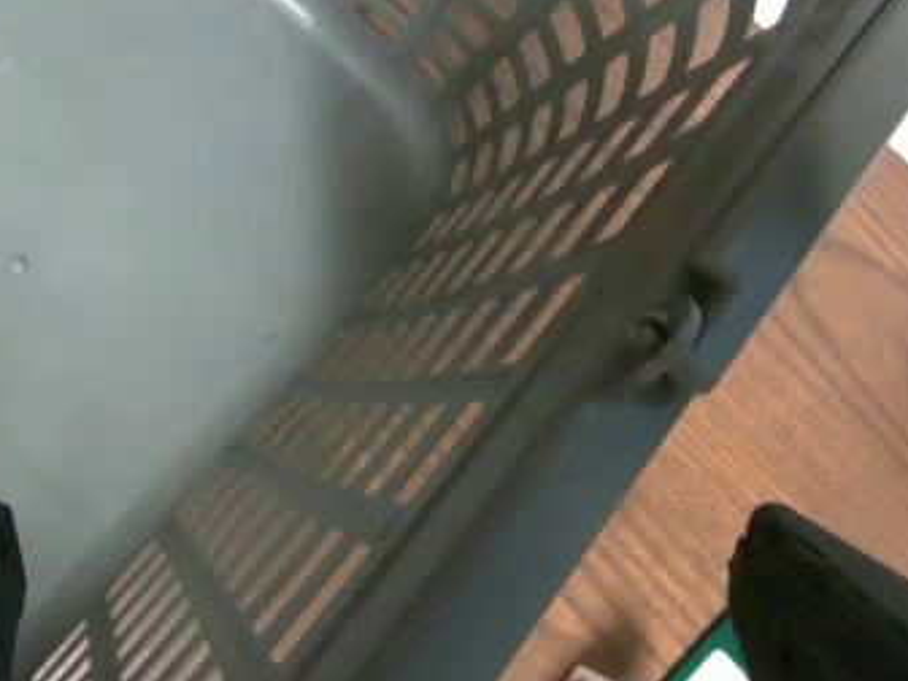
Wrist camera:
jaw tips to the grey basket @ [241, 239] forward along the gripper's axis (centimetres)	27.8
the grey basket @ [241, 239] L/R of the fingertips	left
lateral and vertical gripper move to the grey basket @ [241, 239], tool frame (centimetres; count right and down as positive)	-5.8, 9.7
